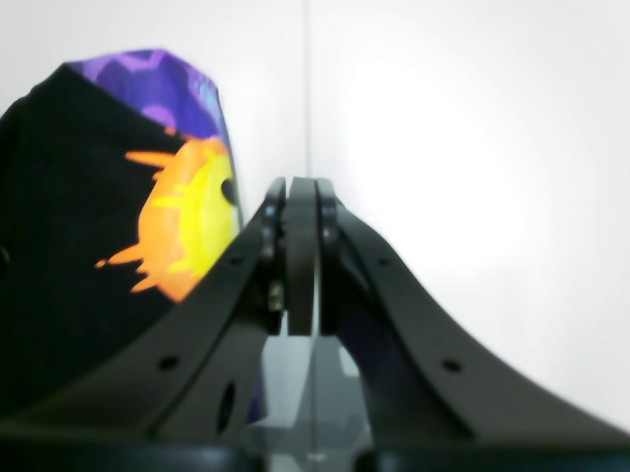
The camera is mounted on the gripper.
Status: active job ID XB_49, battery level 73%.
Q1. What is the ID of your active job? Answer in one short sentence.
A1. The active job ID is XB_49.

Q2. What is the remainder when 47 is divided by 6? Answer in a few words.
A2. The remainder is 5.

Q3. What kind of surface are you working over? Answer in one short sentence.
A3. It is a plain, whitish surface with a thin line running along it.

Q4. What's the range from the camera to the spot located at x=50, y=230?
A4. 191 mm

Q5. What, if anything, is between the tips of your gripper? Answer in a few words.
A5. Nothing that can be seen.

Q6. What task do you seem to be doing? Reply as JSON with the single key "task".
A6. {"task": "handling a piece of fabric, perhaps to fold or move it"}

